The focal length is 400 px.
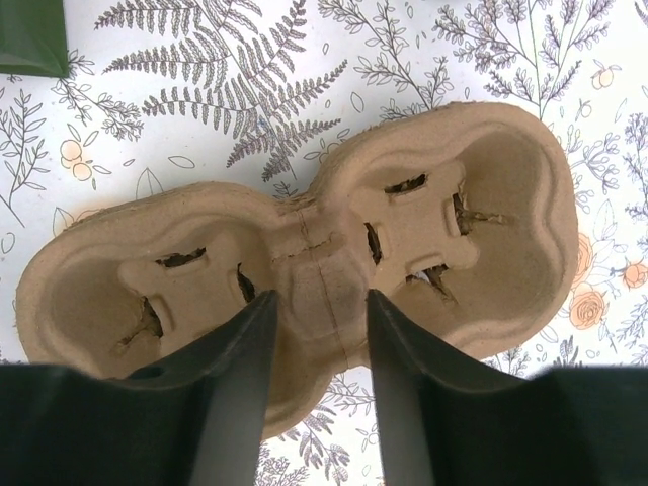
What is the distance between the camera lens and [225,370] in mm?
76

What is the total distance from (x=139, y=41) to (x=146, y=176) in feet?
0.199

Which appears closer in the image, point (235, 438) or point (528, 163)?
point (235, 438)

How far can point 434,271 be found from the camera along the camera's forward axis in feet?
0.658

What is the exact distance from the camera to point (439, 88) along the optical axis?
207 millimetres

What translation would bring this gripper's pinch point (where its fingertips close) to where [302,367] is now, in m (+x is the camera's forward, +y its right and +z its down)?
(0.015, -0.008, 0.030)

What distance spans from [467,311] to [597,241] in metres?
0.135

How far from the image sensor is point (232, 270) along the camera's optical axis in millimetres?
184

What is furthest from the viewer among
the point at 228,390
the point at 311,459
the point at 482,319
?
the point at 311,459

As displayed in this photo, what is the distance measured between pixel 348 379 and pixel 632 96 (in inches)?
9.23

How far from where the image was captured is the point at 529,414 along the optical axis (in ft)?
0.122

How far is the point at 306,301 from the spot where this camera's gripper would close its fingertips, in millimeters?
6

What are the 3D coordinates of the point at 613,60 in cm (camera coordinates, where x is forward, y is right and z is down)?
(22.1, 16.2, -10.5)

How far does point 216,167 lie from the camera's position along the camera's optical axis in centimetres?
19.7

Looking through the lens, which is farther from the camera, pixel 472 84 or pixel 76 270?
pixel 472 84

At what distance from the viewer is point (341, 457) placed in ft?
0.831

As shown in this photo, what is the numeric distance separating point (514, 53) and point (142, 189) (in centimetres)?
20.6

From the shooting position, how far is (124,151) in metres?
0.188

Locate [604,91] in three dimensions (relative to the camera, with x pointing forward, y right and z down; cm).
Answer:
(22.5, 16.0, -8.9)

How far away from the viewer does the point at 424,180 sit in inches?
7.39

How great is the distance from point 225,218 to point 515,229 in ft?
0.396

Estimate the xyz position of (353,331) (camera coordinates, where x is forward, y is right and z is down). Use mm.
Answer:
(158, 12, 33)

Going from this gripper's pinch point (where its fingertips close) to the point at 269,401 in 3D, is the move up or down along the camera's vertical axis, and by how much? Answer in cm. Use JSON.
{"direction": "down", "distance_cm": 4.5}

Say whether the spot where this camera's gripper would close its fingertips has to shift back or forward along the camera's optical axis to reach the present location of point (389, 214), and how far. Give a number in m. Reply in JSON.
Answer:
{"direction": "forward", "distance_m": 0.041}

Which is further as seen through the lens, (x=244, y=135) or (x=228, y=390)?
(x=244, y=135)

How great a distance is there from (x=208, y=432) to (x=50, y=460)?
3.2cm

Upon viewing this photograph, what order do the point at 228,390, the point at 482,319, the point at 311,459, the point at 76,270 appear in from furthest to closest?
the point at 311,459 → the point at 482,319 → the point at 76,270 → the point at 228,390
